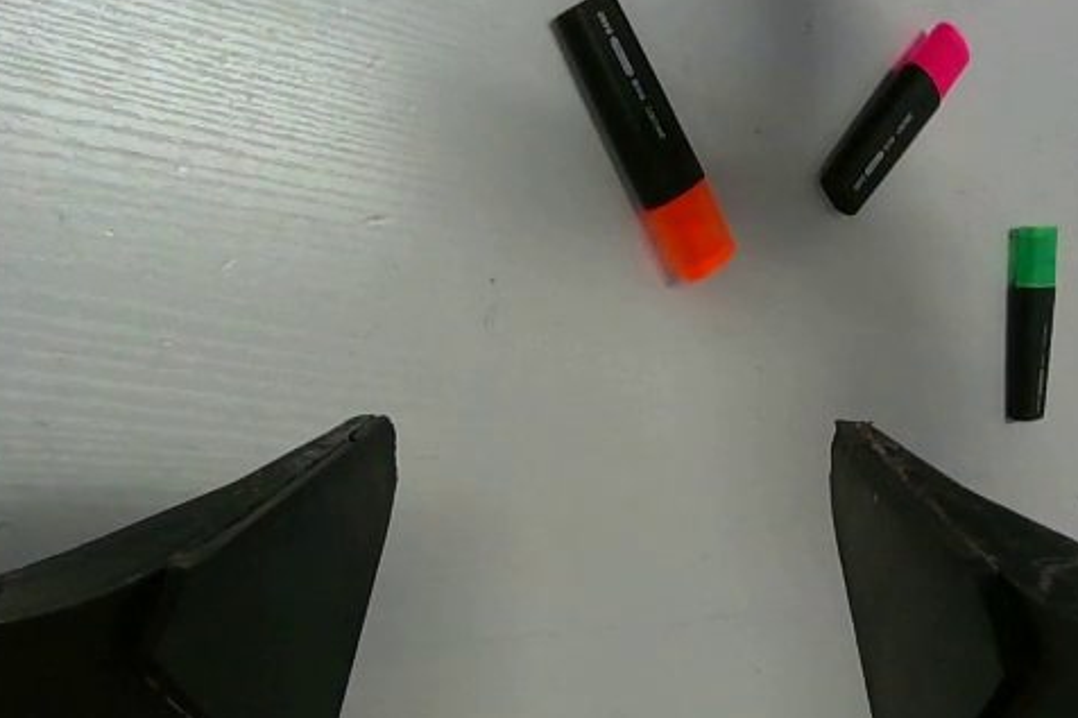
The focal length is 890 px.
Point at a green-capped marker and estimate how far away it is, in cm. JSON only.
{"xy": [1031, 243], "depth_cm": 46.7}
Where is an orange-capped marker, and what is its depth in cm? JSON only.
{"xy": [648, 146], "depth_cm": 31.1}
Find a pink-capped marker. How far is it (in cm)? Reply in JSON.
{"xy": [931, 66], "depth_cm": 40.0}
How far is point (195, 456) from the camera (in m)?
0.244
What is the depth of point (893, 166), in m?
0.393
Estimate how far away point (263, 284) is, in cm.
25.1
